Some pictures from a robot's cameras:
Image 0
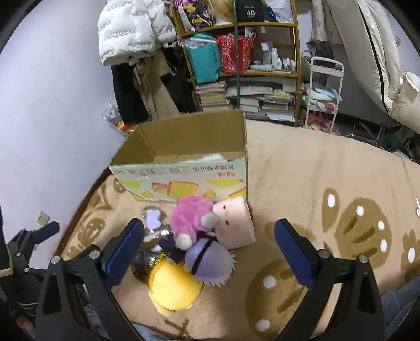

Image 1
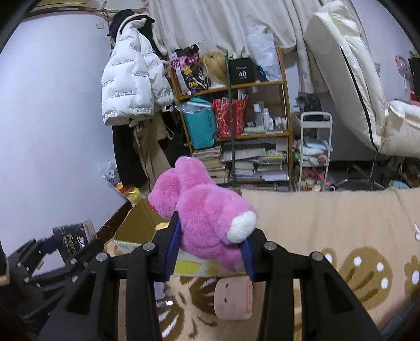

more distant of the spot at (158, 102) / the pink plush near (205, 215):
the spot at (158, 102)
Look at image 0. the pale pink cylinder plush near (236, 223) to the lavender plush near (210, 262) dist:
64 mm
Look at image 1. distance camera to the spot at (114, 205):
1142 mm
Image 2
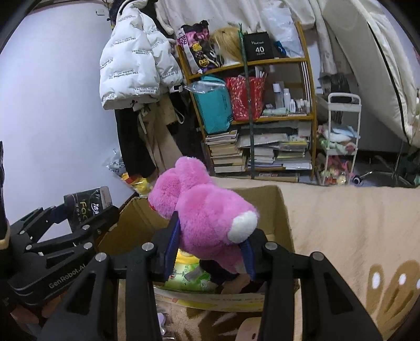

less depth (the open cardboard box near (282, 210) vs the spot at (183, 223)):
the spot at (183, 223)
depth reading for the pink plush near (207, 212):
96 mm
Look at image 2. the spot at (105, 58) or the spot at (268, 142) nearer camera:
the spot at (105, 58)
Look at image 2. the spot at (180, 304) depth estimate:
168 mm
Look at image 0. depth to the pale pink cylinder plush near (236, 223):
213 mm
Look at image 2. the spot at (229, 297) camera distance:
104 mm
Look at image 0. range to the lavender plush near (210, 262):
182 mm
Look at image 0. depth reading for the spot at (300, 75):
701 mm
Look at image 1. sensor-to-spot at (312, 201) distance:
393 mm
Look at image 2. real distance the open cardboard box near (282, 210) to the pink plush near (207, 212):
126 mm
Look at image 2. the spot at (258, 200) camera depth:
221 mm
